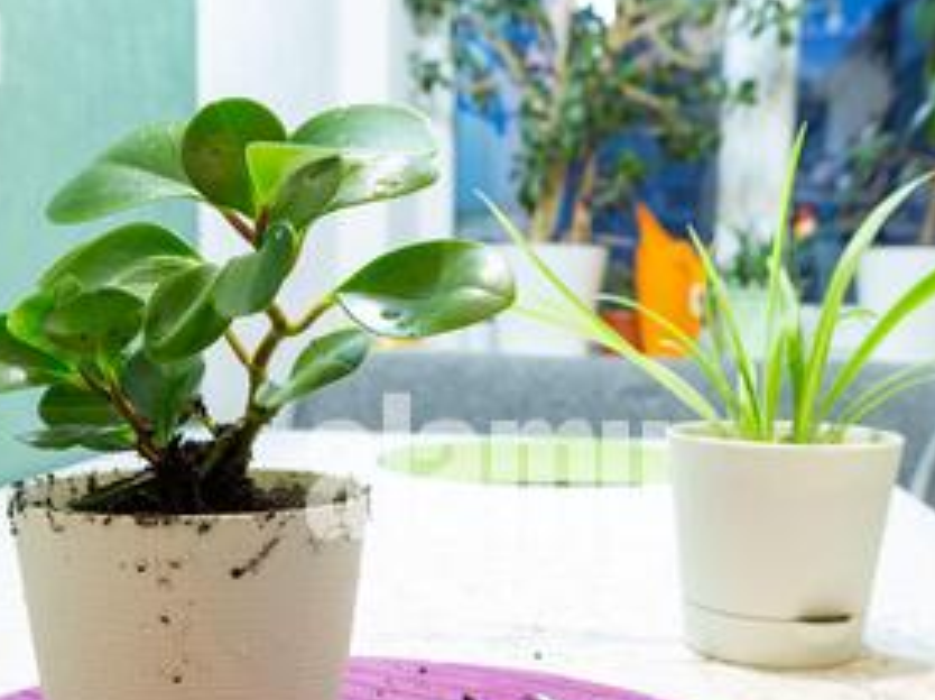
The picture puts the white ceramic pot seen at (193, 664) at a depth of 64 cm.
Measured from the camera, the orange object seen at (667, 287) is 222 cm away.
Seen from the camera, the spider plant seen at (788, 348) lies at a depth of 94 cm.
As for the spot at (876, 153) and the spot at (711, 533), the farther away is the spot at (876, 153).
